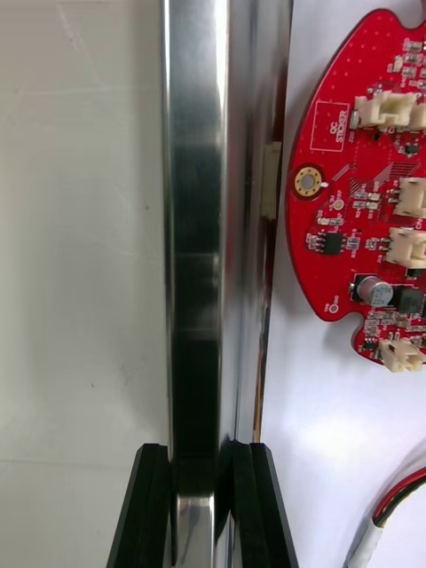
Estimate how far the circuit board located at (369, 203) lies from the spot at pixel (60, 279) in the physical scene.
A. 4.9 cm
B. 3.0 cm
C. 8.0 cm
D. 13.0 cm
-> C
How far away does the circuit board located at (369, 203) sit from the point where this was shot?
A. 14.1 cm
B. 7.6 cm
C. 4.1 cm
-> B
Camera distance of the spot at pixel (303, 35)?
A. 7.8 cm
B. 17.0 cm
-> A
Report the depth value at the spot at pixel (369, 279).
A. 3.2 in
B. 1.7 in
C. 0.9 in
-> A
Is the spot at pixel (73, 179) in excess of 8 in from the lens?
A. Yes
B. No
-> B
